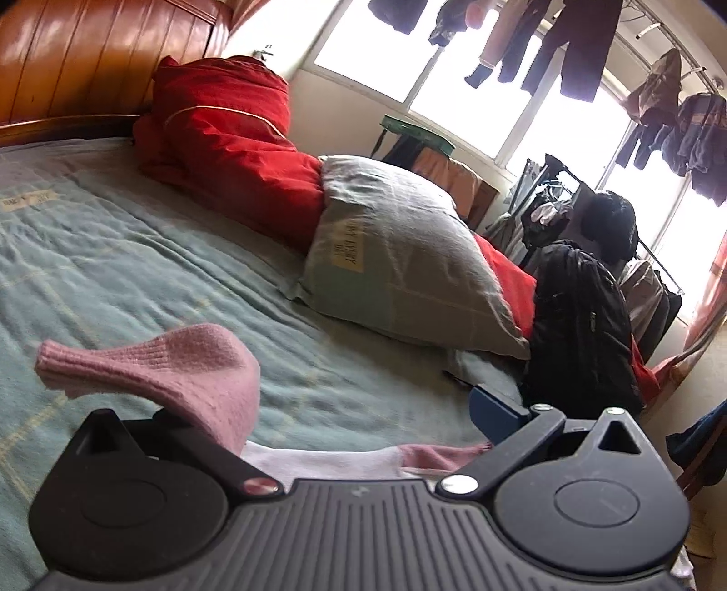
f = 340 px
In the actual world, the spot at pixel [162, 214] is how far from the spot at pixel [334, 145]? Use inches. 75.6 inches
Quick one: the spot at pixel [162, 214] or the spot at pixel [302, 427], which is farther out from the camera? the spot at pixel [162, 214]
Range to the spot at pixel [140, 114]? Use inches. 30.6 inches
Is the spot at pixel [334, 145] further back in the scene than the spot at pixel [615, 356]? yep
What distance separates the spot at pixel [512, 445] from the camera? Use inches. 2.9 inches
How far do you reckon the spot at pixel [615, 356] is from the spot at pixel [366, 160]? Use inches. 31.0 inches
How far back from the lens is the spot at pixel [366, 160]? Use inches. 34.2 inches
